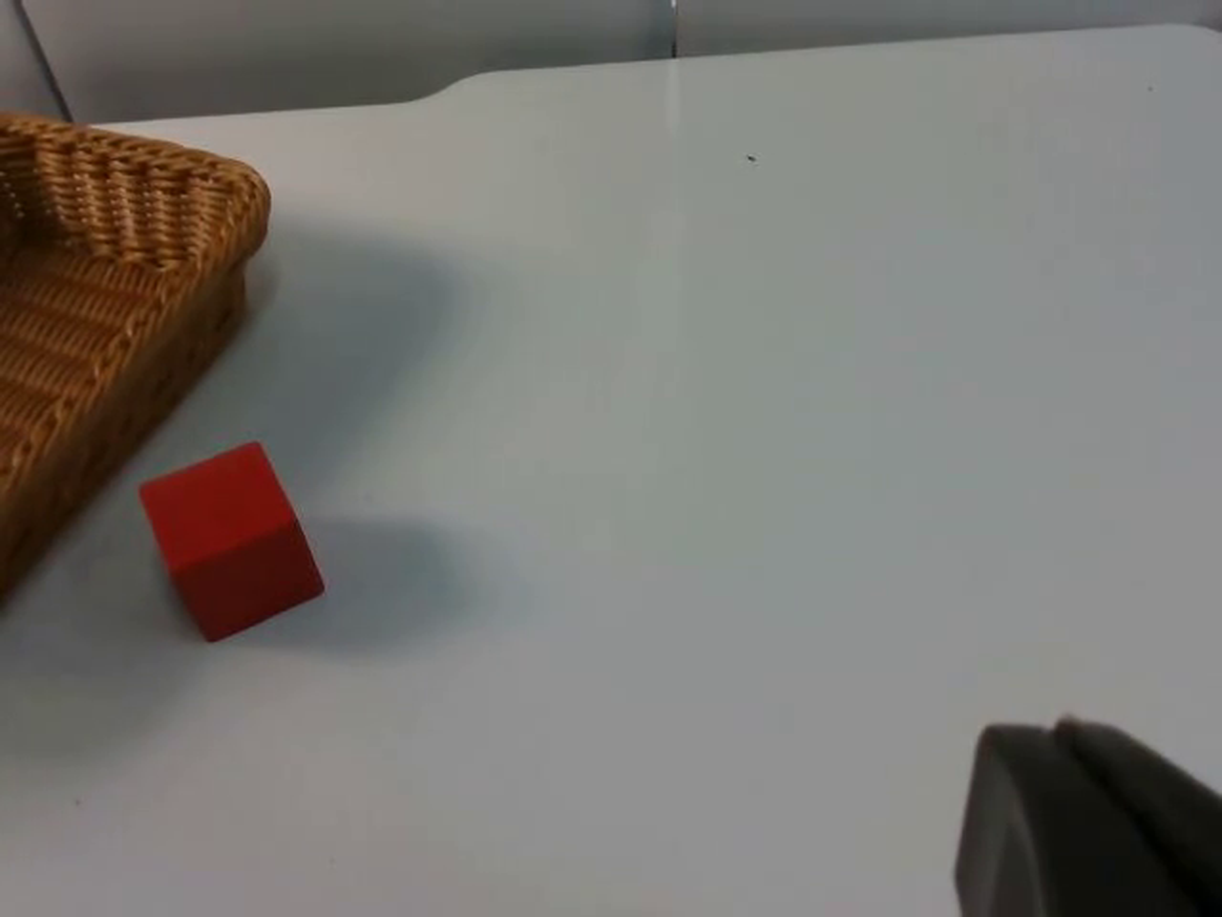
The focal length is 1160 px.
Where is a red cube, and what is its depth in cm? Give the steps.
Location: (222, 516)
Edges: (198, 464), (264, 619)
Apparent size = sqrt((264 - 198)**2 + (619 - 464)**2) = 168 px
Actual size ~ 6.7 cm
Depth = focal length * actual size / apparent size = 1160 * 6.7 / 168 = 46.3 cm
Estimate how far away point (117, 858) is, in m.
0.411
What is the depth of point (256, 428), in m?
0.546
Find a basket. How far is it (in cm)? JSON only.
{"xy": [128, 237], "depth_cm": 61.0}
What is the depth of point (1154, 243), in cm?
61.0
